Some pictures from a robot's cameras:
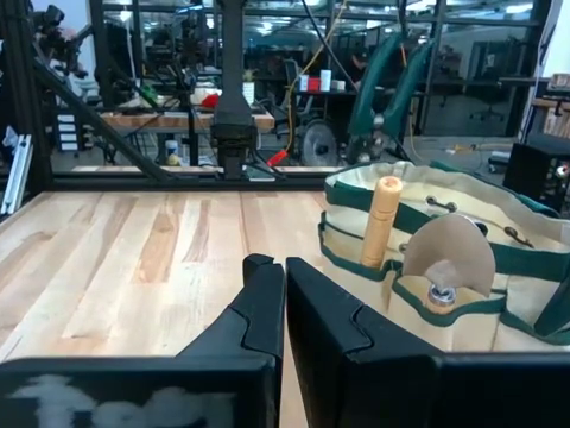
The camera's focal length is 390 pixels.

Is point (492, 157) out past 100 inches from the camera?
yep
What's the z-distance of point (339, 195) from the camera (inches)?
about 12.9 inches
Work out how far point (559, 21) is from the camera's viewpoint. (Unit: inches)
about 167.6 inches
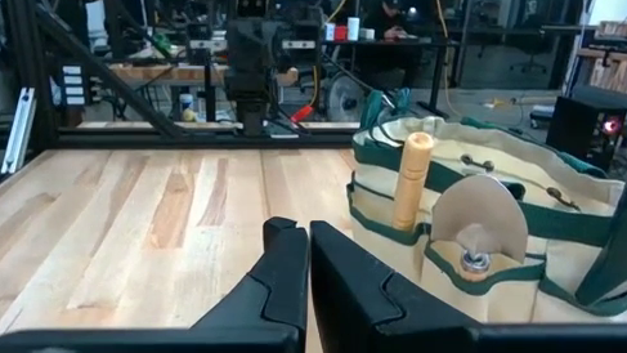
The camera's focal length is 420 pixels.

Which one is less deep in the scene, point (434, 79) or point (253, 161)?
point (253, 161)
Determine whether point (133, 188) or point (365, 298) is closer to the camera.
point (365, 298)
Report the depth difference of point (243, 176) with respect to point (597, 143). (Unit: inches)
about -97.5 inches
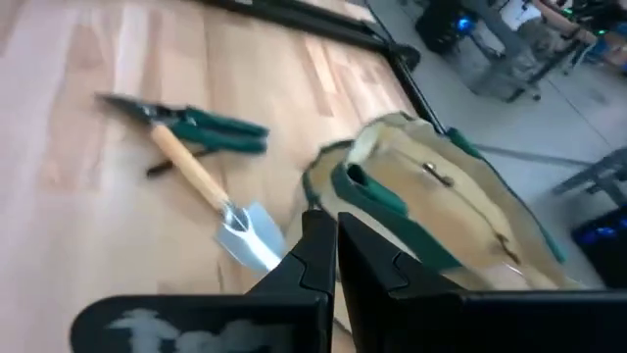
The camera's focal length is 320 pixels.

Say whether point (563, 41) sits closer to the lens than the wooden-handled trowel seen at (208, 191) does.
nope
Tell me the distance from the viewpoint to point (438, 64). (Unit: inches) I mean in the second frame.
about 176.0 inches
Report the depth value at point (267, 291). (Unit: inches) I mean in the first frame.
about 3.2 inches
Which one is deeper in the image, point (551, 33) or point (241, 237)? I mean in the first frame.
point (551, 33)
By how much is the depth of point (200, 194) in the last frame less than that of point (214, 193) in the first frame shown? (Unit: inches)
17.3 inches
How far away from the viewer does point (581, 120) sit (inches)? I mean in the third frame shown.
about 146.0 inches
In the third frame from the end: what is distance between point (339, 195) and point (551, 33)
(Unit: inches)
about 205.3 inches
